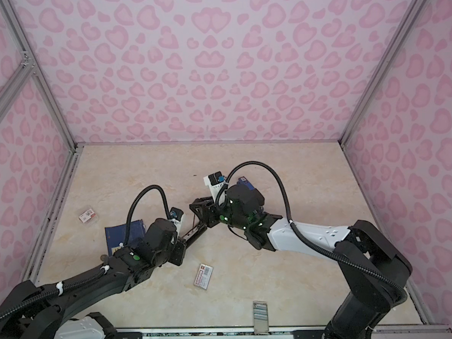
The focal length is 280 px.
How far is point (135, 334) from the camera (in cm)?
76.2
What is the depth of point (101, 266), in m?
0.560
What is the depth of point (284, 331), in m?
0.784
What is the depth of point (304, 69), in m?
1.013
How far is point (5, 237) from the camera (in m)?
0.845
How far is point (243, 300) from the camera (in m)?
0.828
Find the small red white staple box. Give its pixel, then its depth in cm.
(88, 215), 97.2 cm
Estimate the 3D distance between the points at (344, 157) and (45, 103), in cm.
122.7
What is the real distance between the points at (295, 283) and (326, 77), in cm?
72.4
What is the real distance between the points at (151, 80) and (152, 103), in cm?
10.4
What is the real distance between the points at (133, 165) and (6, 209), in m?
0.462
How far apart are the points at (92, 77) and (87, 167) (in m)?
0.360
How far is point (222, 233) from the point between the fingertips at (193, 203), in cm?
17.8
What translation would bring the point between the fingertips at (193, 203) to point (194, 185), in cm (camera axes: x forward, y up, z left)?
21.8, 4.2, -0.5
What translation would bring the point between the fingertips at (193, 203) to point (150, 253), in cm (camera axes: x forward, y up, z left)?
-21.7, -8.6, 10.0
